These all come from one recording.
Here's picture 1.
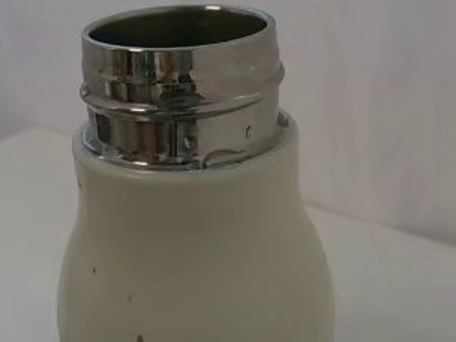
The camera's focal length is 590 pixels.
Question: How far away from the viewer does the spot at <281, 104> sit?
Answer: 53.7 cm

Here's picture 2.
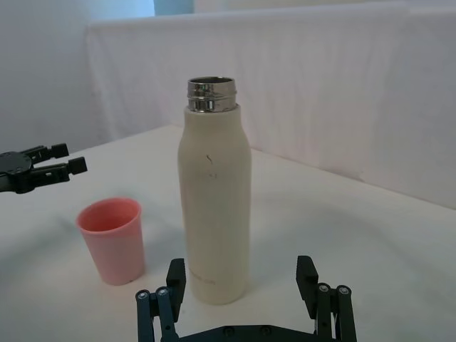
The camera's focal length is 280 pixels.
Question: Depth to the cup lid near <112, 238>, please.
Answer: 28.4 cm

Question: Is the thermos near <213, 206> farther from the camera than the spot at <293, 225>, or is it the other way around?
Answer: the spot at <293, 225>

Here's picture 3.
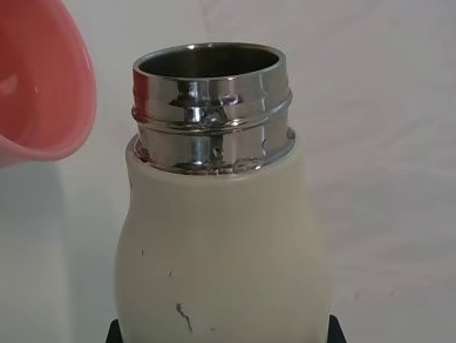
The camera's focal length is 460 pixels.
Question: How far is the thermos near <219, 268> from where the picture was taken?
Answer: 11.7 cm

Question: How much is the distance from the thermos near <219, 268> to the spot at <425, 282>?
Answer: 40.9 cm

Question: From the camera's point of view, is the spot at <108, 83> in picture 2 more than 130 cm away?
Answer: no

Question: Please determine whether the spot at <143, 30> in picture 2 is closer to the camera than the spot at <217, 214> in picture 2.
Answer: no

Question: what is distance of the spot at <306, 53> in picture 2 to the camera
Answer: 51.1 cm

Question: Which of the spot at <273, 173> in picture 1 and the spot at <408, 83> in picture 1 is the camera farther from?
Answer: the spot at <408, 83> in picture 1

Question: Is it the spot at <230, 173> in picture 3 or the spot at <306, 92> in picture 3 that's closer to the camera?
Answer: the spot at <230, 173> in picture 3

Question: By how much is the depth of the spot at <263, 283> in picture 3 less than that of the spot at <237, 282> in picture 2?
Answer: 17.2 cm

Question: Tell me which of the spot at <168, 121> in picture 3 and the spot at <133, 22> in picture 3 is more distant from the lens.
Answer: the spot at <133, 22> in picture 3

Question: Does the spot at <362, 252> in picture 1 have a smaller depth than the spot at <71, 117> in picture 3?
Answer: no

